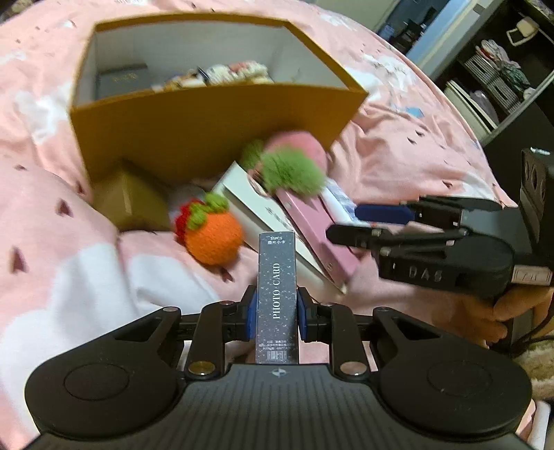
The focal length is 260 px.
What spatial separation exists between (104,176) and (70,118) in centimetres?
7.3

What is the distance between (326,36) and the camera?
40.4 centimetres

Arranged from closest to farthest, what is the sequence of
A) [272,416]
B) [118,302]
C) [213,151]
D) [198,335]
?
[272,416], [198,335], [118,302], [213,151]

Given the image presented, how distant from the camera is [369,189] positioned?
0.33 metres

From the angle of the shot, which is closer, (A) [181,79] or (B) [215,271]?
(B) [215,271]

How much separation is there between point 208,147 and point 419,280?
0.685ft

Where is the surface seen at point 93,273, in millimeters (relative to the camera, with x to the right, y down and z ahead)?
(-98, 23, 110)

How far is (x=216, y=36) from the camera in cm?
30.0

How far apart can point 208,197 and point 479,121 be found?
222.7 cm

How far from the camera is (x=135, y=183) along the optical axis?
19.1 cm

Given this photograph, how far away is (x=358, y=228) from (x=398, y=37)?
17.358 feet

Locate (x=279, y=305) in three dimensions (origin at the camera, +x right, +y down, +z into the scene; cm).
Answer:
(0.1, 3.8, 13.0)

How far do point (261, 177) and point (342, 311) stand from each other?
0.16 m

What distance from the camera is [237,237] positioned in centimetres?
19.3

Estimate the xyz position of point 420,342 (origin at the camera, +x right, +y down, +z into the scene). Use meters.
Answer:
(0.043, 0.033, 0.064)

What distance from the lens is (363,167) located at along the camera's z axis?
353 mm

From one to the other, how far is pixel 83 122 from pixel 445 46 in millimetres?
2463

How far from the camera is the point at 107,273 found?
0.12 meters

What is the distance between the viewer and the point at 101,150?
6.54 inches

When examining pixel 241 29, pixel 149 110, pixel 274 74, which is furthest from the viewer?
pixel 274 74

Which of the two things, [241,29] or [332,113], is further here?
[241,29]

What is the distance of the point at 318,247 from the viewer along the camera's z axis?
232 mm

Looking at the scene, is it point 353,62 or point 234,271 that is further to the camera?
point 353,62
